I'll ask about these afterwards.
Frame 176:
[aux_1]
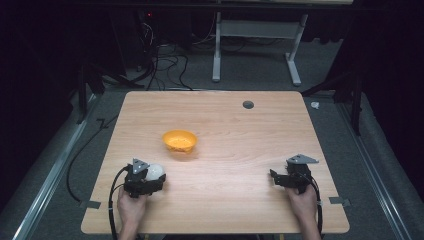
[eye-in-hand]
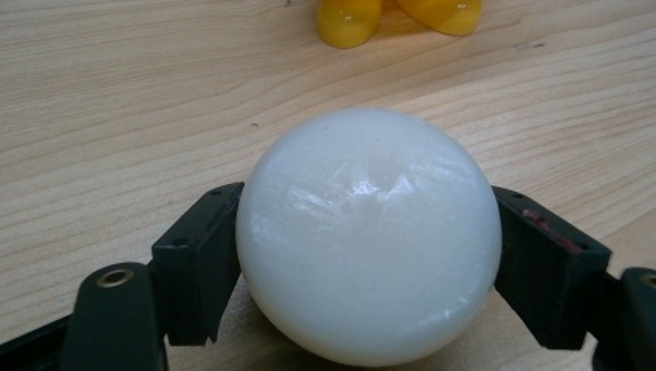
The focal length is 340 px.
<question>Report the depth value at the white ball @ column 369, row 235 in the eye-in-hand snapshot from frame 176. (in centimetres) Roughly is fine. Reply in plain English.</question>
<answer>Roughly 7 cm from the viewpoint.</answer>
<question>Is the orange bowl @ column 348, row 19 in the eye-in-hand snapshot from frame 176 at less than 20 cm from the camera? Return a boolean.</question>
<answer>True</answer>
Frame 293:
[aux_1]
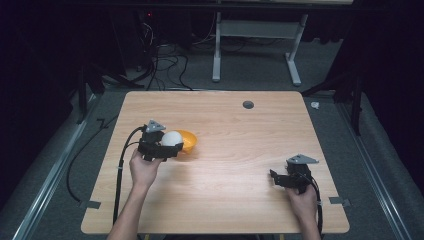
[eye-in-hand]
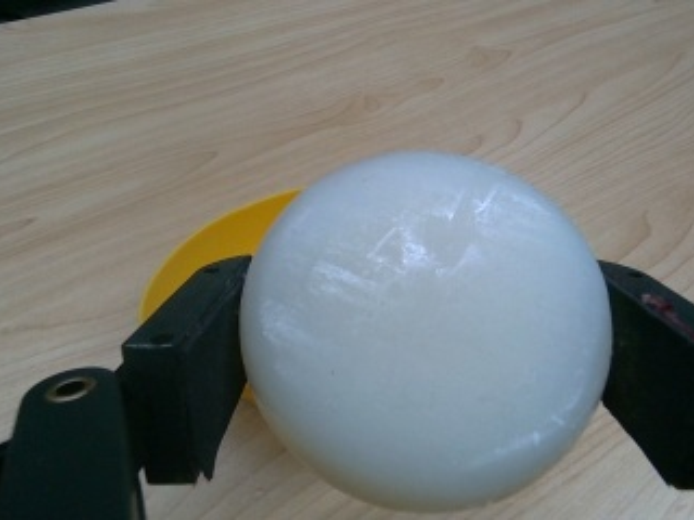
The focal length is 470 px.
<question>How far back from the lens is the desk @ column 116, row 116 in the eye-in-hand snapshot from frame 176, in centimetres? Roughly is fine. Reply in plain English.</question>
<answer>Estimated at 14 cm.</answer>
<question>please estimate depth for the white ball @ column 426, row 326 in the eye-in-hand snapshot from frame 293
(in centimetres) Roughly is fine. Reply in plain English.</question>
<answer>The depth is 7 cm.</answer>
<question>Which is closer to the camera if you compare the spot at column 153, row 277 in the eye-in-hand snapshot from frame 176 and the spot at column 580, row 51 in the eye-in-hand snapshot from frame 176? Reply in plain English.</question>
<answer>Should be the spot at column 153, row 277 in the eye-in-hand snapshot from frame 176.</answer>
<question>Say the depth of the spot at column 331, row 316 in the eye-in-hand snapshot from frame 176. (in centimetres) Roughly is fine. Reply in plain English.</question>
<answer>About 7 cm from the camera.</answer>
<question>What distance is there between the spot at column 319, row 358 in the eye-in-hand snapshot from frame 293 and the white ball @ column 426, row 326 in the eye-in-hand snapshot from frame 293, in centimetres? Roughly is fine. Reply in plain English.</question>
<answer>About 2 cm apart.</answer>
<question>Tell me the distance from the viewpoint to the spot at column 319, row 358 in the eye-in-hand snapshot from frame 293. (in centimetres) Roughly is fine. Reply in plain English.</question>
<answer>7 cm.</answer>
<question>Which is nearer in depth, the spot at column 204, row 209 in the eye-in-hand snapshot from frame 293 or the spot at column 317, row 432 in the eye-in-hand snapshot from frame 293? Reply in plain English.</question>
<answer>the spot at column 317, row 432 in the eye-in-hand snapshot from frame 293</answer>
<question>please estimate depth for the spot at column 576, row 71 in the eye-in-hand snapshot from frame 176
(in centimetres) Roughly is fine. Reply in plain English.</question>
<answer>I'd estimate 17 cm.</answer>
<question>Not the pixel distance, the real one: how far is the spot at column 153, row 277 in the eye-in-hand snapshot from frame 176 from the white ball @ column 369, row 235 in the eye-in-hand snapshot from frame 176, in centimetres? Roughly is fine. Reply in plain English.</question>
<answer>Somewhere around 4 cm.</answer>
